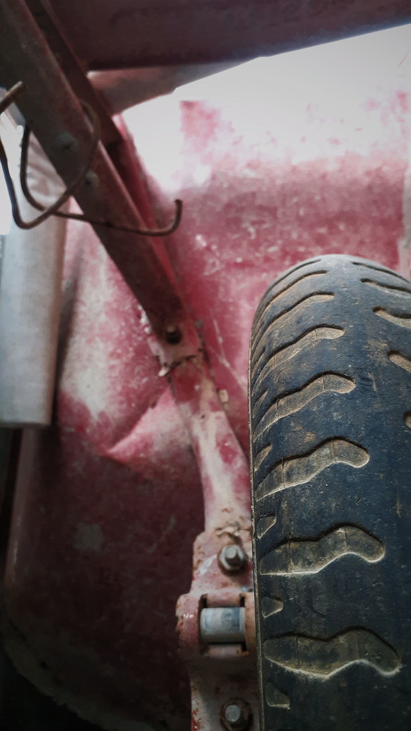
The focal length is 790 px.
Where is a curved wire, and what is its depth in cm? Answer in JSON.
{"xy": [80, 215], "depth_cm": 61.2}
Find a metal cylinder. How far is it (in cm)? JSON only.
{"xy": [222, 625], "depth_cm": 51.3}
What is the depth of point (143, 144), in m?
0.785
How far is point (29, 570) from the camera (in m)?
0.783
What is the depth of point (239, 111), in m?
0.764
